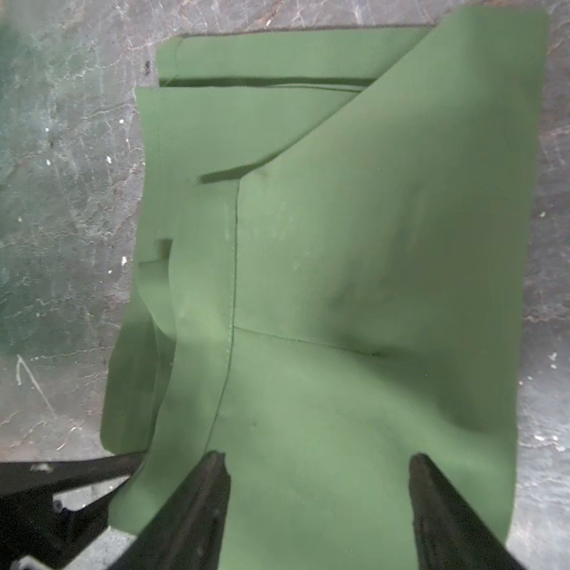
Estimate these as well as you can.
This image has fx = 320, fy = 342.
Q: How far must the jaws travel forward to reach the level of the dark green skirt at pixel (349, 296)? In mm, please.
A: 65
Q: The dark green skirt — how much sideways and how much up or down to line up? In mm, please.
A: right by 12 / up by 19
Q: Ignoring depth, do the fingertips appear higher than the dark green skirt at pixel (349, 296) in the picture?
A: no
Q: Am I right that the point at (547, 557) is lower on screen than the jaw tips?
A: yes
